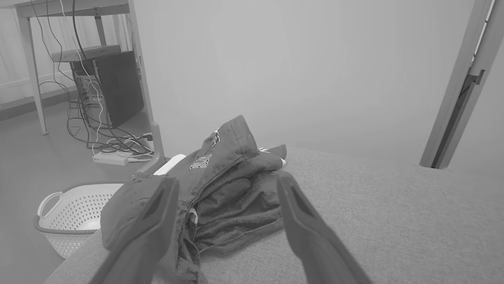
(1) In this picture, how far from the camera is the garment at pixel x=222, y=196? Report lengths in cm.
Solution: 26.4
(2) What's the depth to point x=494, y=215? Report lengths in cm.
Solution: 32.5
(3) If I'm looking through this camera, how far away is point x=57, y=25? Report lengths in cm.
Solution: 162.6
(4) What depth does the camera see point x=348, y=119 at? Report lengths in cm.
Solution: 75.2
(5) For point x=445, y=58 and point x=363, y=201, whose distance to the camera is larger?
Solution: point x=445, y=58
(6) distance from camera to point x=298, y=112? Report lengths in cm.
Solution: 79.4
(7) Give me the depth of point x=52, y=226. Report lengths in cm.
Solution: 66.7
